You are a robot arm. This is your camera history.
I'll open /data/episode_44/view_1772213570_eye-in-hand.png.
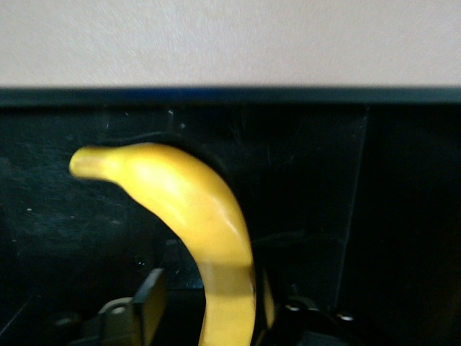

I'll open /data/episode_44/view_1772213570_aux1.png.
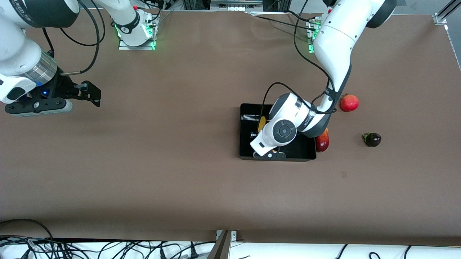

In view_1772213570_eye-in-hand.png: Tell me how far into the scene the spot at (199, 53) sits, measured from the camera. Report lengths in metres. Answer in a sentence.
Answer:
I'd say 0.154 metres.
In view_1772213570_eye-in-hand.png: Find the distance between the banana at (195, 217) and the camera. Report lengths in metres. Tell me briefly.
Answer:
0.144 metres from the camera.
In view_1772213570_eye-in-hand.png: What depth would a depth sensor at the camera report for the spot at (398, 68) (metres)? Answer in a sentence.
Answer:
Its depth is about 0.164 metres.
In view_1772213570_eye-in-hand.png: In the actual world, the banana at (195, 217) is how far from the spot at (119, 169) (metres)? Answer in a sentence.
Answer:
It's about 0.048 metres.
